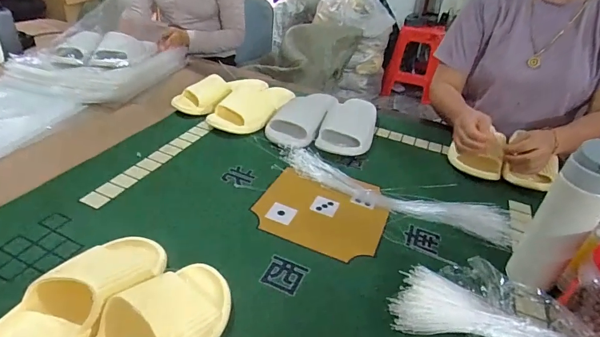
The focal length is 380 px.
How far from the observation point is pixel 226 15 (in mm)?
1455

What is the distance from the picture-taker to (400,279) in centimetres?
53.8

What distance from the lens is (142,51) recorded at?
1117 millimetres

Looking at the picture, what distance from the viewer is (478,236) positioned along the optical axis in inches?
25.08

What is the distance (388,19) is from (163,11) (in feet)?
5.377

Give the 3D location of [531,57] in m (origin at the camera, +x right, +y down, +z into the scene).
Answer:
(0.547, -0.262, 0.909)

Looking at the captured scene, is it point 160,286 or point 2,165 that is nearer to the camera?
point 160,286

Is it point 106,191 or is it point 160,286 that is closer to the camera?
point 160,286

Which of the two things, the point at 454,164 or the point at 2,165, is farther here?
the point at 454,164

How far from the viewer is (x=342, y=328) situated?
0.494 m

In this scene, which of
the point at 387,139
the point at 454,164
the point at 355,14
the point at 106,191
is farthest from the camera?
the point at 355,14

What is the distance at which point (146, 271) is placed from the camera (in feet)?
1.570

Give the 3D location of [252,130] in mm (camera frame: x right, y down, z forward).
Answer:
(-105, -84, 849)

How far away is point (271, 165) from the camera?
0.748 m

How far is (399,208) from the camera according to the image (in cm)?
69.3

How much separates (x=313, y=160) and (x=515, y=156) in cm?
40.7

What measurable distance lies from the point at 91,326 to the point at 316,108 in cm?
62.1

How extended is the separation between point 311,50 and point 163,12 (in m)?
0.562

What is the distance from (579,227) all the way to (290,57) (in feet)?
3.311

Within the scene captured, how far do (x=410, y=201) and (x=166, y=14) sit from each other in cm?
117.3

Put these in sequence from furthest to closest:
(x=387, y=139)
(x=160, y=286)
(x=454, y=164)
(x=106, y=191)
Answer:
(x=387, y=139), (x=454, y=164), (x=106, y=191), (x=160, y=286)

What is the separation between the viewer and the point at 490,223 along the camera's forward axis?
2.166ft

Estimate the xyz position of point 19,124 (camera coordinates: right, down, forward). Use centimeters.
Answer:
(-60.3, -9.5, 82.4)
